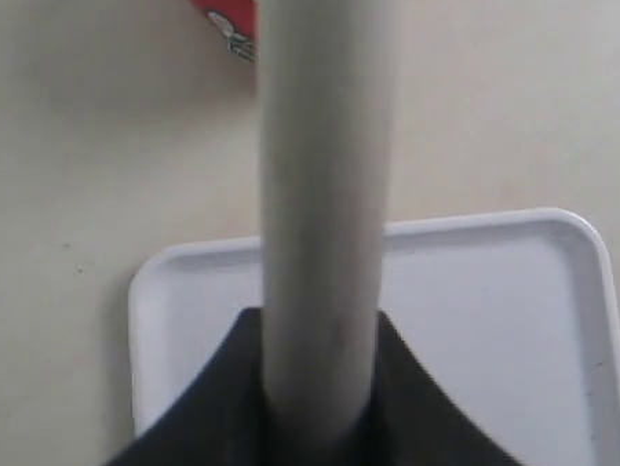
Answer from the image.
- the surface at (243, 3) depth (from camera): 0.295 m
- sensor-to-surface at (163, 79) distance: 0.383 m
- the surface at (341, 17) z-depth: 0.059 m
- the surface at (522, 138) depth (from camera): 0.386 m
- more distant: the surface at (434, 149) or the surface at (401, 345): the surface at (434, 149)
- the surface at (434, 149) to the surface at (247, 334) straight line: 0.298 m
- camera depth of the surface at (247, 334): 0.105 m
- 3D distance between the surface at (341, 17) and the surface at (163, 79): 0.342 m
